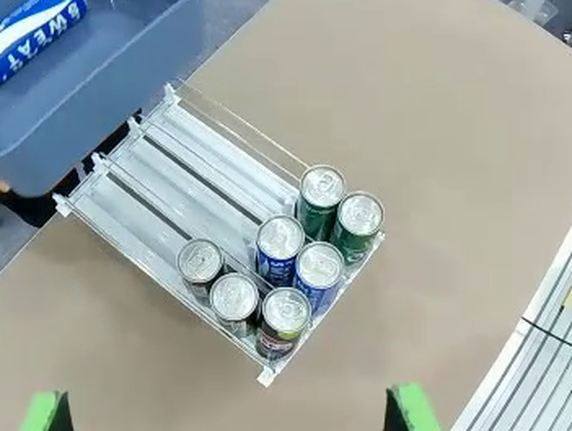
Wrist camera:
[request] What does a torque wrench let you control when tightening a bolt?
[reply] It lets you control how much turning force is applied to the bolt.
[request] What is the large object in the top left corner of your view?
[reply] A blue-grey plastic bin
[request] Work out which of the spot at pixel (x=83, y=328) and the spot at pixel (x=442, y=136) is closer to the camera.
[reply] the spot at pixel (x=83, y=328)
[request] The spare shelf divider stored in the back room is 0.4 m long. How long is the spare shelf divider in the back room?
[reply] 0.4 m
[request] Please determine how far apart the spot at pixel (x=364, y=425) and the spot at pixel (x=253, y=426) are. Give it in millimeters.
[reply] It comes to 137 mm.
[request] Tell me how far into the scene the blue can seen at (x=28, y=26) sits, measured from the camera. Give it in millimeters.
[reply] That's 584 mm.
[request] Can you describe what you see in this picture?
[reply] Seven drink cans stand in rows on a clear and white sloped rack on a brown surface, with a blue-grey bin at the top left and green gripper tips at the bottom edge.
